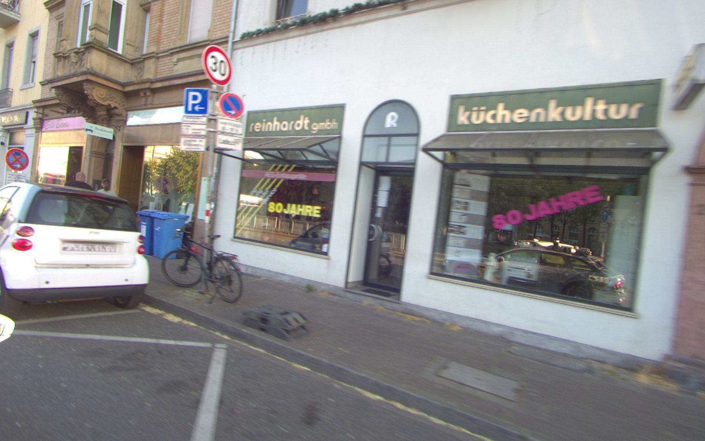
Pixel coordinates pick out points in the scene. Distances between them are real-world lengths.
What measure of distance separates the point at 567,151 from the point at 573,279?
22.2ft

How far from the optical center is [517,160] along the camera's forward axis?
230 inches

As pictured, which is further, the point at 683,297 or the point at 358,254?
the point at 358,254

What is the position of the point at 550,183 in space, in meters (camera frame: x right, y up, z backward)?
(4.21, 0.97, -7.76)

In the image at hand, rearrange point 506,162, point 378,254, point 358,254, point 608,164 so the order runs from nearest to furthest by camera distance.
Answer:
1. point 608,164
2. point 506,162
3. point 358,254
4. point 378,254

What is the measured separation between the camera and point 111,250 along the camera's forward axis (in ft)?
15.3

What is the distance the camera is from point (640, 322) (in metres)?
4.54

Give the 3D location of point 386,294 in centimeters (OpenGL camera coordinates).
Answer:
(61, -114, -669)

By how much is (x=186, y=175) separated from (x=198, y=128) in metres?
7.99

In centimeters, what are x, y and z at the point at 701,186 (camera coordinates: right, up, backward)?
(409, 50, -427)

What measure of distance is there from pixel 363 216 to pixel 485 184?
2285 millimetres

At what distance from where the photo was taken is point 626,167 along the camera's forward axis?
4653mm

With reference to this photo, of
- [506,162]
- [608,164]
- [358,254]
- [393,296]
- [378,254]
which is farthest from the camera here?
[378,254]

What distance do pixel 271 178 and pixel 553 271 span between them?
784cm

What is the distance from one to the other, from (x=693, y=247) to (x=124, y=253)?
7.09m

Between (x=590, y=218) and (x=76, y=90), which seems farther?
(x=76, y=90)

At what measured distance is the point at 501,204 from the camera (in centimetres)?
1070

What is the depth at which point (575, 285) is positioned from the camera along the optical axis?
9.19 metres

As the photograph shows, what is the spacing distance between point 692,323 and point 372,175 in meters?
5.06

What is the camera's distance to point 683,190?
14.4ft

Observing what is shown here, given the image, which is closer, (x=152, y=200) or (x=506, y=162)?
(x=506, y=162)

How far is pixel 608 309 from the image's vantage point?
4.68 m

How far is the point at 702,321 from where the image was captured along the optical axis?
13.8 feet
